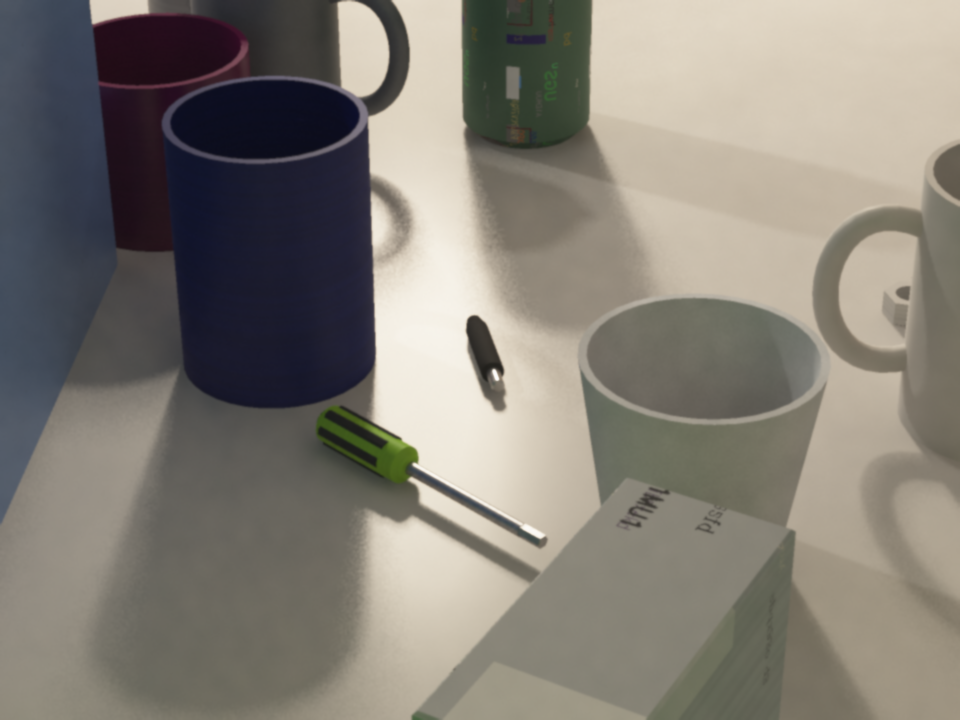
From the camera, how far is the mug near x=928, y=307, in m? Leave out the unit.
0.774
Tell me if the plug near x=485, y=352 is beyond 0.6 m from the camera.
Yes
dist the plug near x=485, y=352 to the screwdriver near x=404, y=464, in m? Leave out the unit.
0.086
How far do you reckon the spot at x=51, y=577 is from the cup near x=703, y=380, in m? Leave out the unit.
0.235
